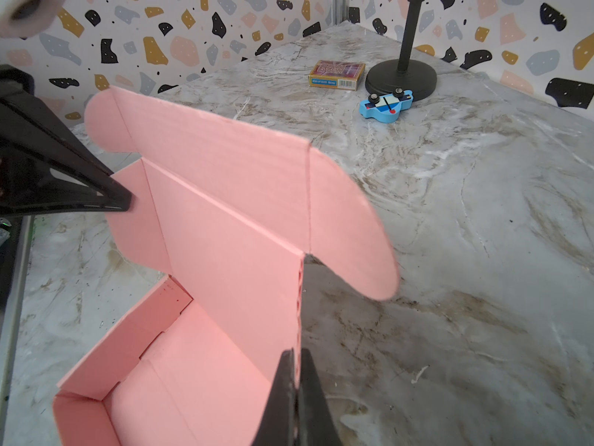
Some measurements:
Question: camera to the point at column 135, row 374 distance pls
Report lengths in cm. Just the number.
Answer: 21.4

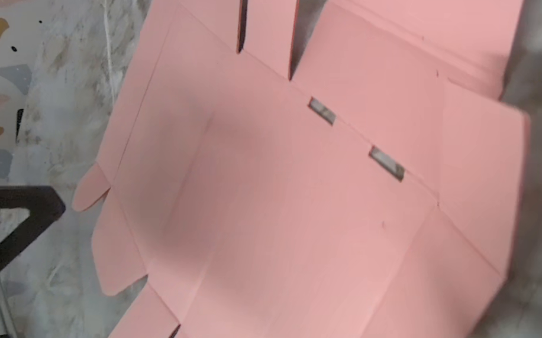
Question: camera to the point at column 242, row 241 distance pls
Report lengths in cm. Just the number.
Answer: 21.4

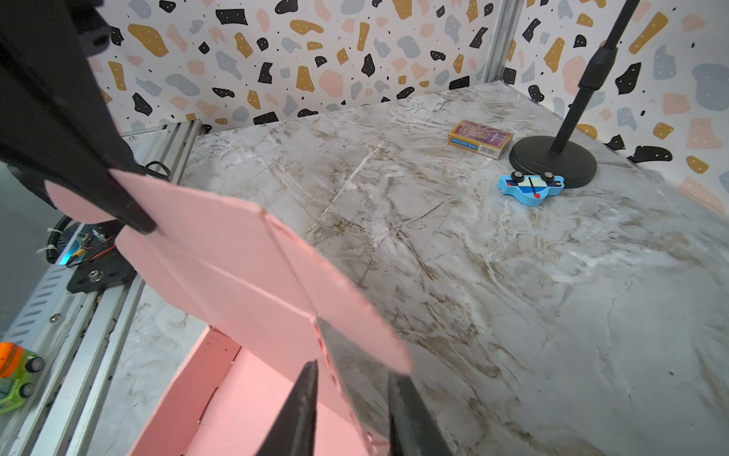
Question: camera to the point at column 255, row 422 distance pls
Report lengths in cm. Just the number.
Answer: 21.6

